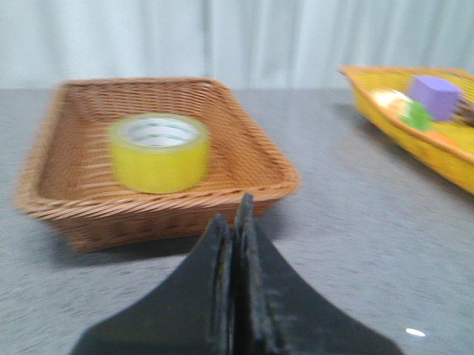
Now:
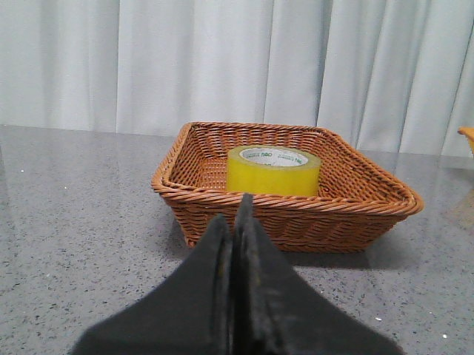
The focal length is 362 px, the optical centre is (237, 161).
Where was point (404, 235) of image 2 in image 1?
[289, 196]
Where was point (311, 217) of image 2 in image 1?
[198, 213]
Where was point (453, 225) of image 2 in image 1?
[331, 176]
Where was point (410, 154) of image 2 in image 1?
[300, 92]
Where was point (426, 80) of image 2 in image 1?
[314, 15]
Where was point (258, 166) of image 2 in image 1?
[143, 151]
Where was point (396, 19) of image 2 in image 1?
out of view
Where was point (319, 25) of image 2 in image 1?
out of view
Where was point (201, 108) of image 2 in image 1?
[77, 53]
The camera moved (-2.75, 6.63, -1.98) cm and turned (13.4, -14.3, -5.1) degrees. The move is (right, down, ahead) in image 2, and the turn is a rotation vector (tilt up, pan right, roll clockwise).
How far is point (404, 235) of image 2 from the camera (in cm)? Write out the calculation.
In image 1: (289, 196)
Lens distortion: small
Without the rotation = (289, 196) rotated by (-13.4, 14.3, 5.1) degrees = (385, 301)
Parallax in y = 301 − 235 = 66 px
Pixels from centre = 301 − 161 = 140 px
Depth = (focal length × move down − pixels from centre × move ahead) / parallax = (362 × 6.63 − 140 × (-1.98)) / 66 = (2400.06 − (-277.2)) / 66 = 2677.26 / 66 = 40.6 cm
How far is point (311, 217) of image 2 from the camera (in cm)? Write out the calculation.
In image 1: (198, 213)
Lens distortion: small
Without the rotation = (198, 213) rotated by (-13.4, 14.3, 5.1) degrees = (281, 305)
Parallax in y = 305 − 217 = 88 px
Pixels from centre = 305 − 161 = 144 px
Depth = (focal length × move down − pixels from centre × move ahead) / parallax = (362 × 6.63 − 144 × (-1.98)) / 88 = (2400.06 − (-285.12)) / 88 = 2685.18 / 88 = 30.5 cm
